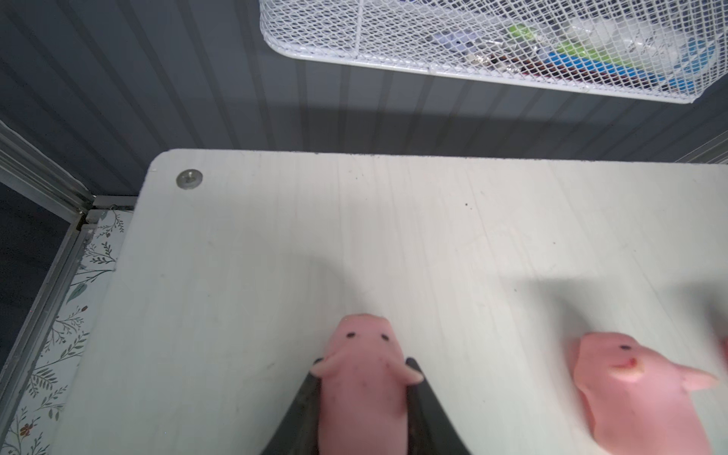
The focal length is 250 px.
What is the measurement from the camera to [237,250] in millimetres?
117

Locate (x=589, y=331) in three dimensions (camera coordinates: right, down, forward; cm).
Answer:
(10.8, 4.7, 12.3)

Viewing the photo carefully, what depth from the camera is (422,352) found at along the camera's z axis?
0.356 feet

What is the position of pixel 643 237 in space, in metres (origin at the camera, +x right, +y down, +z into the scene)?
(0.169, 0.006, 0.155)

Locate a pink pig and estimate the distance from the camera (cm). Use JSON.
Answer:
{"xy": [360, 393], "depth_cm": 8.0}

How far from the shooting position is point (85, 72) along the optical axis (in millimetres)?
309

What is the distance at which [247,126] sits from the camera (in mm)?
389

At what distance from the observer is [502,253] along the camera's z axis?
5.36 inches

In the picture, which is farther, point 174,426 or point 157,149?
point 157,149

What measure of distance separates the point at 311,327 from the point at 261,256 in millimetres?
38

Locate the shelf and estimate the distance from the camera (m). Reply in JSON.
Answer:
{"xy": [236, 256], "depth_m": 0.116}

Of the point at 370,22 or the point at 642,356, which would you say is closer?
the point at 642,356

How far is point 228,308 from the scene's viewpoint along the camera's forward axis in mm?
106

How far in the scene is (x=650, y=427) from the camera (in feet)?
0.29

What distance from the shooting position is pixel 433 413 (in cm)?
6.9

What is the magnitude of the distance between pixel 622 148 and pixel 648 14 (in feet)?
1.20

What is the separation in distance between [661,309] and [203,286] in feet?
0.74

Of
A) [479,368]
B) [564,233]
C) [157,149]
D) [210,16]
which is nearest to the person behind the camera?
[479,368]

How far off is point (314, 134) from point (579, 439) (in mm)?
412
